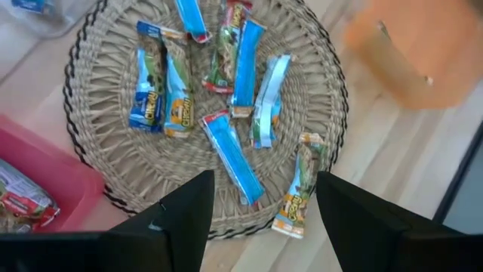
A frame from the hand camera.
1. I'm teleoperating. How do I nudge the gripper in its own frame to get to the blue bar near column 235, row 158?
21 millimetres to the left, 70 millimetres down and 177 millimetres forward
